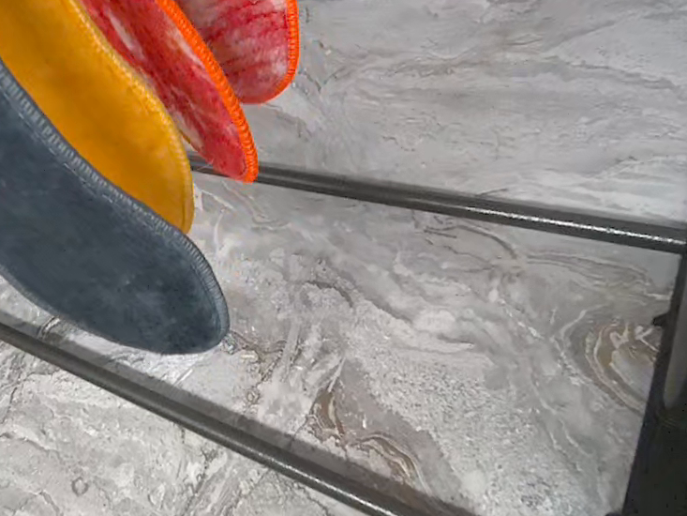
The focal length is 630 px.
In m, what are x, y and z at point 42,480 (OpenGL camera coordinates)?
(-0.218, -0.150, -0.419)

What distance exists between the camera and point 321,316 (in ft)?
1.429

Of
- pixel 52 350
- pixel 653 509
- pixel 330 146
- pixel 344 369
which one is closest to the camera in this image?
pixel 653 509

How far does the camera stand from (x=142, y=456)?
41.1 centimetres

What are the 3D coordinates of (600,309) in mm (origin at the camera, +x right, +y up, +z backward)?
(139, -27, -394)

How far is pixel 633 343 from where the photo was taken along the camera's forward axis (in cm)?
38.1

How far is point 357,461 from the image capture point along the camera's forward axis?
0.379m

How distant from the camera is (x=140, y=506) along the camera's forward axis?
1.292ft

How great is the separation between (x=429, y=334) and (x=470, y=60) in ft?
0.727

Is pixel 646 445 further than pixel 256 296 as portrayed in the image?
No

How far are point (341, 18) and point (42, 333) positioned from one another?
0.375 m

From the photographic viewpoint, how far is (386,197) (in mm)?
453

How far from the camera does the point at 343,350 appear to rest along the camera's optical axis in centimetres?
41.9

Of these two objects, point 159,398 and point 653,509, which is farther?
point 159,398

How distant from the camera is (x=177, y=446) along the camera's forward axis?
0.410m

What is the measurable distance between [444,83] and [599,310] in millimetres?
207

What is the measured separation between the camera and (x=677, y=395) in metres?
0.311

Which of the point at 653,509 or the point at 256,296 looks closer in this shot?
the point at 653,509

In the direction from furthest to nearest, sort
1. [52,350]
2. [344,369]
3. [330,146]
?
[330,146]
[52,350]
[344,369]

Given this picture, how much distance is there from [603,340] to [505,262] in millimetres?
70

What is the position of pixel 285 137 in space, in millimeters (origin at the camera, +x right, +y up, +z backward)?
(-53, 95, -529)

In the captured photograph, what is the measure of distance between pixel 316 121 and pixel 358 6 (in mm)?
130

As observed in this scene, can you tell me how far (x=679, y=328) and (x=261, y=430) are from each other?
0.234 metres
